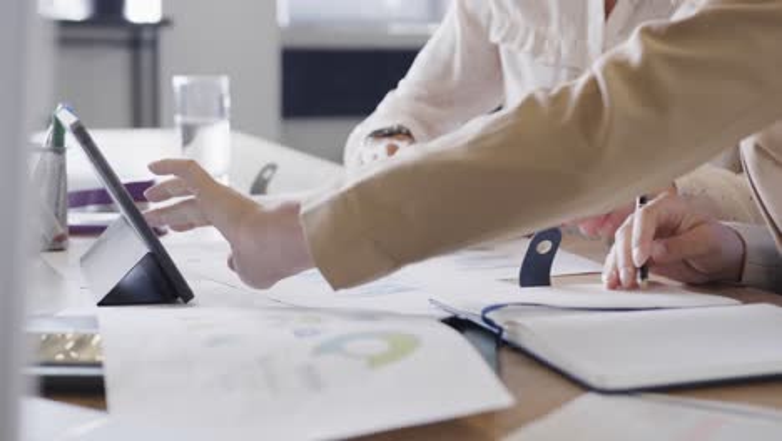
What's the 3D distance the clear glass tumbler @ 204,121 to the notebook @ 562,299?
106.7 cm
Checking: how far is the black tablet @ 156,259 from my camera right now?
119.7 cm
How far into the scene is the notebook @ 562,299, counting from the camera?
122.4 cm
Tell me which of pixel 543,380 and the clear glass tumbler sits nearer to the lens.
Pixel 543,380
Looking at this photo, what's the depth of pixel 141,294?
119.1 cm
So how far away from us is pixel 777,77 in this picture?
105.7 cm
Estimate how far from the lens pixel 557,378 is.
104.4 cm
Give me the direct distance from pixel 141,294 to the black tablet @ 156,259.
2.6 cm
